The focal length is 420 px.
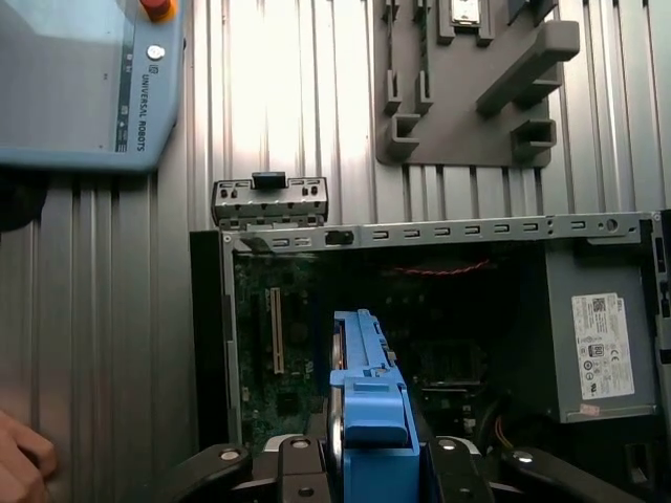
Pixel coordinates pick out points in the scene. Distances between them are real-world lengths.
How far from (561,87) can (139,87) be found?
48.1 cm

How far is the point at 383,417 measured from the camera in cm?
11.0

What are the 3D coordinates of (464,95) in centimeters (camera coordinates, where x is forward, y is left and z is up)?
(47.9, -15.0, 18.6)

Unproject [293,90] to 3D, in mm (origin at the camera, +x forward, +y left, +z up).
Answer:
(469, 48, 188)

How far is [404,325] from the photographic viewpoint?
0.442m

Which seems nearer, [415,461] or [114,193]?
[415,461]

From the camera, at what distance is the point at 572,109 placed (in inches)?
19.56

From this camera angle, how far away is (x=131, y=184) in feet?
1.462

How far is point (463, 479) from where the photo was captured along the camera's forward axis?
0.091 meters

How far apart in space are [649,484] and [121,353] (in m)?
0.483

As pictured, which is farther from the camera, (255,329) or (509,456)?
(255,329)

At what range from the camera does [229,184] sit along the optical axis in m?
0.331

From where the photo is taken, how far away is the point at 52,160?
1.333 feet

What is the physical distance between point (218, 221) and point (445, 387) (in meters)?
0.286

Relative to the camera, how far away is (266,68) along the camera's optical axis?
468 millimetres

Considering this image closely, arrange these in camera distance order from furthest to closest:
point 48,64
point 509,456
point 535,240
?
point 48,64 > point 535,240 > point 509,456

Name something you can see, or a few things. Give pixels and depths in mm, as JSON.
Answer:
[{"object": "detached metal bracket", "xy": [271, 202], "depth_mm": 322}, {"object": "green motherboard", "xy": [274, 347], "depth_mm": 419}, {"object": "disk", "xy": [367, 389], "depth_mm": 121}, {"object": "grey fixture plate", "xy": [461, 85], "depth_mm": 479}]

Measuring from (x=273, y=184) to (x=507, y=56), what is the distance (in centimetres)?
35.0
